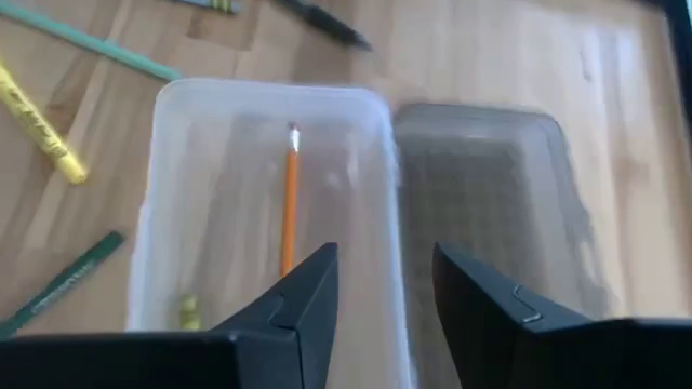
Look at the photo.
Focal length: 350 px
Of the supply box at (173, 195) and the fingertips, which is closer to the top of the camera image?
The supply box at (173, 195) is nearer the top of the camera image than the fingertips.
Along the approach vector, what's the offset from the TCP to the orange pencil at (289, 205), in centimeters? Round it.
Approx. 11 centimeters.
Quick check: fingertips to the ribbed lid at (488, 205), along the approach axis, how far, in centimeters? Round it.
14 centimeters or so.
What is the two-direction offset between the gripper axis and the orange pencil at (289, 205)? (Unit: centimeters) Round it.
Go 5 centimeters left and 3 centimeters down.
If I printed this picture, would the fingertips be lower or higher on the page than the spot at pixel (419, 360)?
In the picture, the fingertips appear higher than the spot at pixel (419, 360).
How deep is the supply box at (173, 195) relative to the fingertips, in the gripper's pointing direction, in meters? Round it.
0.10 meters or so.
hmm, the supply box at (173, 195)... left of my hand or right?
Should be left.
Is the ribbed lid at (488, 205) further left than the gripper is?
No
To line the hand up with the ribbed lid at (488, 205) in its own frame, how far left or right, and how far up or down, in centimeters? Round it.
Go 9 centimeters right and 4 centimeters down.
